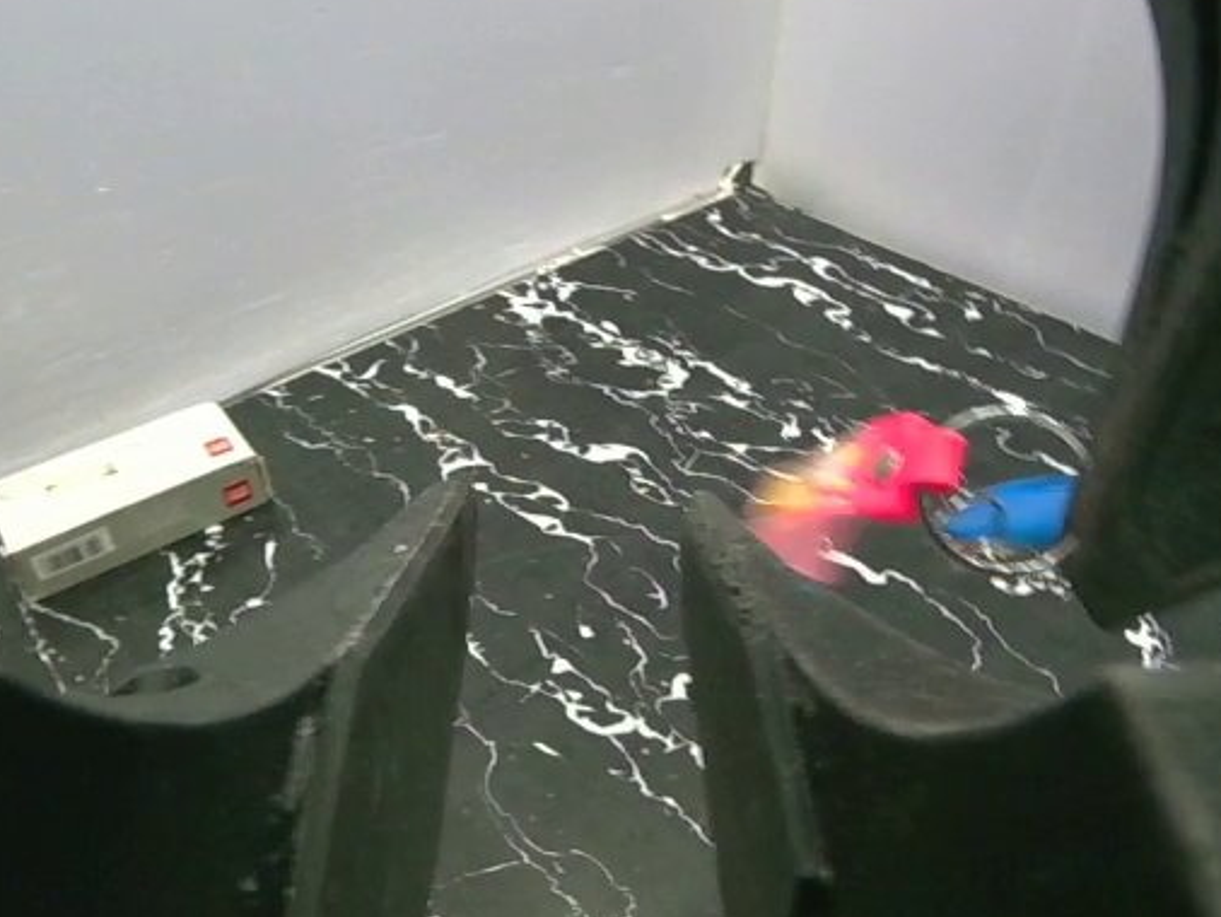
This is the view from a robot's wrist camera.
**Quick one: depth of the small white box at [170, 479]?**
43.6 cm.

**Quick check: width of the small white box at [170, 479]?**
5.8 cm.

